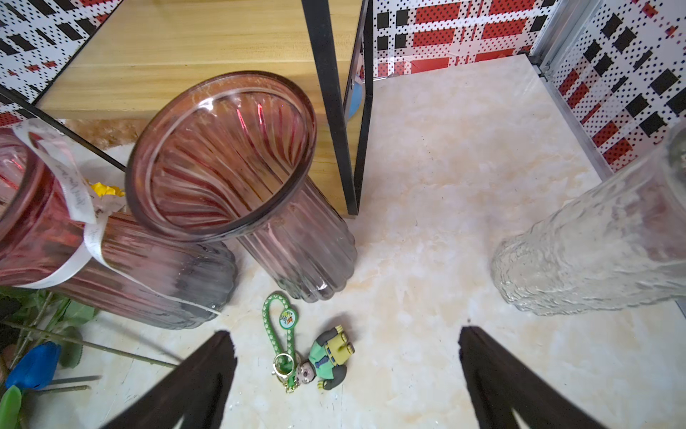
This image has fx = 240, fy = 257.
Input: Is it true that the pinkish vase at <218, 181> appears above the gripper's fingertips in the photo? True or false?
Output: true
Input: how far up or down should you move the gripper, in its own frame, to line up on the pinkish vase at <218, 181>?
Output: up: 3.5 centimeters
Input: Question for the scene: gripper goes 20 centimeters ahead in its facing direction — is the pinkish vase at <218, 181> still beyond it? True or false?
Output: false
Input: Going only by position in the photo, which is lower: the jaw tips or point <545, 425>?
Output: point <545, 425>
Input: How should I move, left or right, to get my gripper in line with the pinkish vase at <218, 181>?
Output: left
